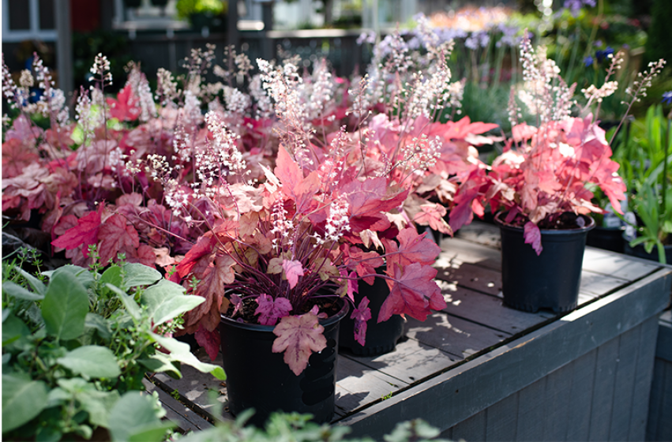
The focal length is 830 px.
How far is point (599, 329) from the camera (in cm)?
155.6
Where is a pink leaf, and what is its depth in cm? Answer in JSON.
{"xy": [411, 292], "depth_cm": 109.6}
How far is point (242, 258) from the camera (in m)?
1.124
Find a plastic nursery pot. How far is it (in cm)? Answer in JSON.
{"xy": [275, 376], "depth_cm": 107.6}
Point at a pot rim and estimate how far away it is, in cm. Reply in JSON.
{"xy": [270, 327], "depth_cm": 105.2}
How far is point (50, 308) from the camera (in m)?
0.870
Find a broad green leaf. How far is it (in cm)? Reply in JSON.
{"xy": [188, 356], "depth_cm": 92.7}
